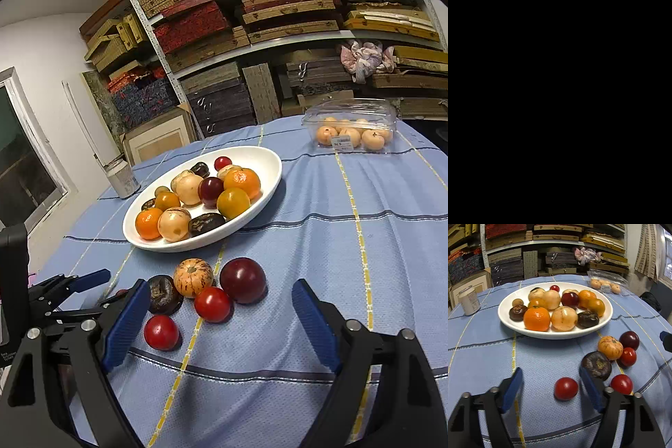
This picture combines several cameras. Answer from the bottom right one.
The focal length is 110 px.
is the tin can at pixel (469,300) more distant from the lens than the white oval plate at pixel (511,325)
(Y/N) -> Y
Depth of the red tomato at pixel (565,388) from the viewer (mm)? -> 102 millimeters from the camera.
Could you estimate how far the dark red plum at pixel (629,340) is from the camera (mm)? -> The depth is 148 millimeters.
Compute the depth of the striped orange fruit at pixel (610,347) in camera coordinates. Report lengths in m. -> Maybe 0.136 meters.
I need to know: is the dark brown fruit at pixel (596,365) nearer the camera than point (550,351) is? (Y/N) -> Y
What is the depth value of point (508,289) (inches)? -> The camera is 15.1 inches from point (508,289).
